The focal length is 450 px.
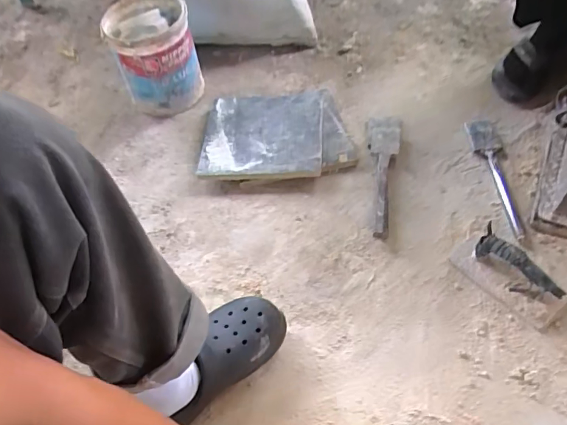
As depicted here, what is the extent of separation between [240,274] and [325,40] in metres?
0.79

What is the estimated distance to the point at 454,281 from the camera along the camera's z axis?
0.78 m

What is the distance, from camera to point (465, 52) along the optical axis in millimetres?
1202

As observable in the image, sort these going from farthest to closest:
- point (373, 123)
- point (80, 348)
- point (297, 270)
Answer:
point (373, 123) > point (297, 270) > point (80, 348)

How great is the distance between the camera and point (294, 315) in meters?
0.74

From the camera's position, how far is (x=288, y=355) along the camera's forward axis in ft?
2.27

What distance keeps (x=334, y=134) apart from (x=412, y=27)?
45.0 cm

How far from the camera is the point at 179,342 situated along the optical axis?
1.564 ft

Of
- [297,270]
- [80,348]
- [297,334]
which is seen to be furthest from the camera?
[297,270]

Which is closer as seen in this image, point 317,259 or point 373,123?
point 317,259

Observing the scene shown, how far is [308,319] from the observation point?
73.6cm

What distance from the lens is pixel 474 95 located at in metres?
1.09

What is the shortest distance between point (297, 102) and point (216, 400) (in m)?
0.68

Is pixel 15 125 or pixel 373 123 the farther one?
pixel 373 123

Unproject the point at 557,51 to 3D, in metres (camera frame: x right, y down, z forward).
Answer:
(0.622, -0.356, 1.128)

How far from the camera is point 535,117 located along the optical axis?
3.425 feet

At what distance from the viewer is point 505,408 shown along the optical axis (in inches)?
25.08

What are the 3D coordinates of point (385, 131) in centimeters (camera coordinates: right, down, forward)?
(20.8, -16.2, 98.4)

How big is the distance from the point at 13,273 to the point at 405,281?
640 mm

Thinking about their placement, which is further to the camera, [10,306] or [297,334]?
[297,334]

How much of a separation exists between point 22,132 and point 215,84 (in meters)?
0.97

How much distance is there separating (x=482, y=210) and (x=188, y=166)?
1.968ft

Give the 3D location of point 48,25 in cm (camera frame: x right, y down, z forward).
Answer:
(-66.1, -51.5, 132.2)
